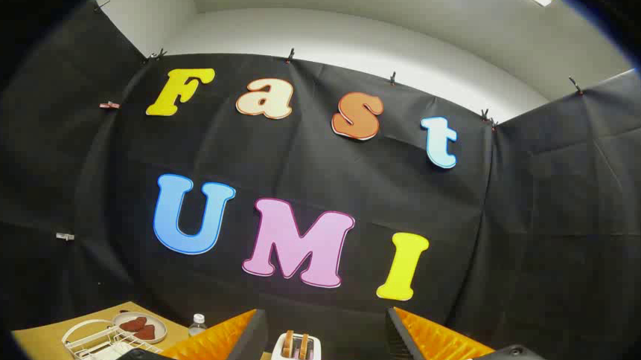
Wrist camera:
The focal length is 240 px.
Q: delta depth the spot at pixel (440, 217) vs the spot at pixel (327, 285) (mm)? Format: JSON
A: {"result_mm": 124}
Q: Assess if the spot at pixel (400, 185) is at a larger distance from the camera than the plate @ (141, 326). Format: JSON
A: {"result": true}
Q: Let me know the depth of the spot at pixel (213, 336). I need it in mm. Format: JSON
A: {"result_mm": 88}
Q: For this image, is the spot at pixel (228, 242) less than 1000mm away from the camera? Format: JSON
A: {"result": true}
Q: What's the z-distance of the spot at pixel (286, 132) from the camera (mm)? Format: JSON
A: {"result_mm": 905}
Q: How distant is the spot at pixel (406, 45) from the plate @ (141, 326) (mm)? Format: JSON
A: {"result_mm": 2009}
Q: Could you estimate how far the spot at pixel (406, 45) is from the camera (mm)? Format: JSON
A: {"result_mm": 1241}
